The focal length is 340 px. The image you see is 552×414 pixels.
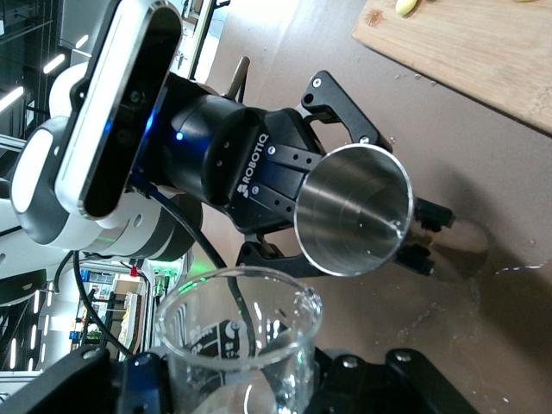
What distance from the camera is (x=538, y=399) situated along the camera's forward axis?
0.536 ft

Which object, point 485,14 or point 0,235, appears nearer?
point 485,14

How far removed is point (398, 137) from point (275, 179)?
15.3 centimetres

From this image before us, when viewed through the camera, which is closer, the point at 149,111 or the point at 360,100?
the point at 149,111

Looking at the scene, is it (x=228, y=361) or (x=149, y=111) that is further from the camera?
(x=149, y=111)

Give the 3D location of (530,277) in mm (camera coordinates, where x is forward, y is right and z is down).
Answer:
(177, 135, 37)

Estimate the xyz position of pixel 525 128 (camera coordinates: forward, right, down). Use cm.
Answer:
(19.5, 14.6, -4.8)

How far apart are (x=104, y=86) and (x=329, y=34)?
37.7cm

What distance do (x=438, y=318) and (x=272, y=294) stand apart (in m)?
0.138

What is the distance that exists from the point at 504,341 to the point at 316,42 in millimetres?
448

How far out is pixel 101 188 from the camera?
0.553ft

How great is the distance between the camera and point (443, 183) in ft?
0.785

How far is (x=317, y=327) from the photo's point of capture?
11.8cm

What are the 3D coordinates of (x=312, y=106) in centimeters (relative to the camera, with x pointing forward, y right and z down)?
(18.8, 1.9, -5.8)

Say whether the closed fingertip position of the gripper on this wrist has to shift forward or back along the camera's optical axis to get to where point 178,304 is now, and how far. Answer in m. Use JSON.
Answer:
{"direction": "back", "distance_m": 0.034}

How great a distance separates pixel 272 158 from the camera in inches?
7.55

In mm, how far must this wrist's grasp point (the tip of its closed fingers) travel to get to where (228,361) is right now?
64

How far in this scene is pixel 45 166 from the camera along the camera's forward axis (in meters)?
0.253

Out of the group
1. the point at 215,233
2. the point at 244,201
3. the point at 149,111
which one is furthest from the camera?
the point at 215,233

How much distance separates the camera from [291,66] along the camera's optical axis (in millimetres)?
559

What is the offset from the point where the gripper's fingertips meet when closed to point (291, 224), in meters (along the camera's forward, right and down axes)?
(0.030, 0.019, -0.050)

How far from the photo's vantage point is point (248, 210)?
0.659 ft

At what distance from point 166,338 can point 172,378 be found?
1.8cm

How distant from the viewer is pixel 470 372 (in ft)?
0.637

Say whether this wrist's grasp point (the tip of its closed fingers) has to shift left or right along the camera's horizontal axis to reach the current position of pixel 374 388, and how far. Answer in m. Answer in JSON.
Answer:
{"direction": "right", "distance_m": 0.040}

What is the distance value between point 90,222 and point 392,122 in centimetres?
27.2

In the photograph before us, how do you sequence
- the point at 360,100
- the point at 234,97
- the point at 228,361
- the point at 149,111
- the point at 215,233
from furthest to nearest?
1. the point at 215,233
2. the point at 360,100
3. the point at 234,97
4. the point at 149,111
5. the point at 228,361
